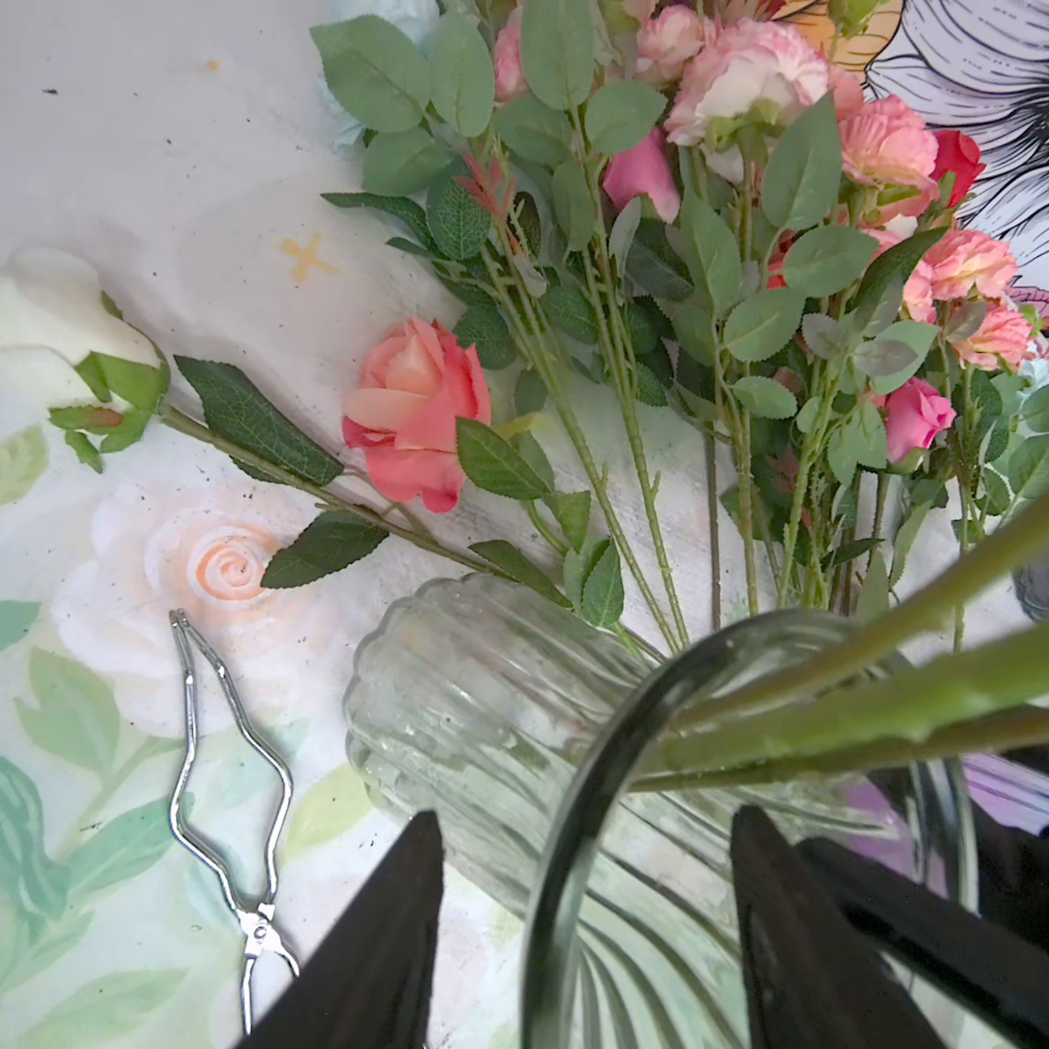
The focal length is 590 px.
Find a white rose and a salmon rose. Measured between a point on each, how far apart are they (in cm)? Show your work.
White rose: pixel (41, 324), depth ≈ 18.3 cm
Salmon rose: pixel (417, 412), depth ≈ 22.9 cm
Difference in the image plane ≈ 10.4 cm
Depth difference = 22.9 − 18.3 = 4.6 cm
Straight-line distance = √(difference in the image plane² + depth difference²) = √(10.4² + 4.6²) = 11.4 cm
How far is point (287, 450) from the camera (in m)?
0.243
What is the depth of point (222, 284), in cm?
24.6
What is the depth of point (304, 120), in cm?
26.7
